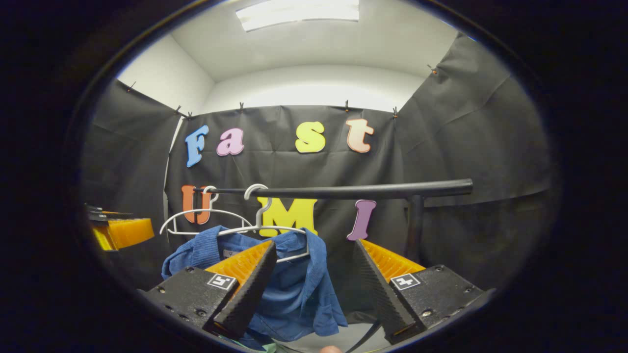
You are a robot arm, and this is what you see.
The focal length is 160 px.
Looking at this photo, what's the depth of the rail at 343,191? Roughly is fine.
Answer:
It's about 16cm away.
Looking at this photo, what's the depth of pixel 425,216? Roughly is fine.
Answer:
It's about 59cm away.
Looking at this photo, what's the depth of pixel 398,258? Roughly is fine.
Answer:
It's about 10cm away.
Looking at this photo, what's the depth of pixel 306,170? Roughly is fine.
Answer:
It's about 90cm away.
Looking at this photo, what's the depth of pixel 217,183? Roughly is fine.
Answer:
It's about 78cm away.
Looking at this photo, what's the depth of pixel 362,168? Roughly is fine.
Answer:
It's about 91cm away.
